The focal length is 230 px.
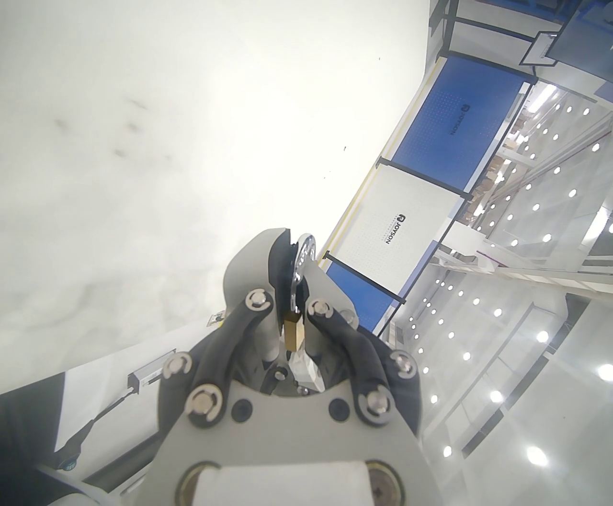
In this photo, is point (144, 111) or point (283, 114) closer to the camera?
point (144, 111)

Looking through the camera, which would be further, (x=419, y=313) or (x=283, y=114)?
(x=419, y=313)

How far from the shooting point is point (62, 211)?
0.125m

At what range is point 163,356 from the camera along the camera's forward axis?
4.469ft

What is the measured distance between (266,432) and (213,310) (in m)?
0.323

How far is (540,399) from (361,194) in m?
4.792

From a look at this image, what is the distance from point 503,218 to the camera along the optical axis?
6.221 m

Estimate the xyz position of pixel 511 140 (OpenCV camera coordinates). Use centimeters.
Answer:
(553.3, -291.2, 553.0)

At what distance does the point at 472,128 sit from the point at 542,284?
4.479m

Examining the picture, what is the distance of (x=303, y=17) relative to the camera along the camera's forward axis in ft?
0.585

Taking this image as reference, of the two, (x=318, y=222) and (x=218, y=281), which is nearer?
(x=218, y=281)

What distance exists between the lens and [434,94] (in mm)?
2584

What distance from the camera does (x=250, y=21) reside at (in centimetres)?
14.8

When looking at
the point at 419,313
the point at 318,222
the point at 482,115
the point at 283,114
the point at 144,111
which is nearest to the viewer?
the point at 144,111

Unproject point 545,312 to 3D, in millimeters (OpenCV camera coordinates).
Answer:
(5031, 1211, 4294)

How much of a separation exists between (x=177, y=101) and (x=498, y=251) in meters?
7.702

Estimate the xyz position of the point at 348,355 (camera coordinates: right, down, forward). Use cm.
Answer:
(1.7, 3.5, 7.7)

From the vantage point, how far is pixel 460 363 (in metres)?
5.681

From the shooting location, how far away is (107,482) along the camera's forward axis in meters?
1.452

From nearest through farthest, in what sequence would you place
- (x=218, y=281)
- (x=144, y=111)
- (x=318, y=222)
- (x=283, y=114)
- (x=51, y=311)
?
1. (x=144, y=111)
2. (x=51, y=311)
3. (x=283, y=114)
4. (x=218, y=281)
5. (x=318, y=222)

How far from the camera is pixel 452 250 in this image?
682.8 cm

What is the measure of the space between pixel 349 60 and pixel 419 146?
299.1 cm

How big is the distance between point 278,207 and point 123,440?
2141mm
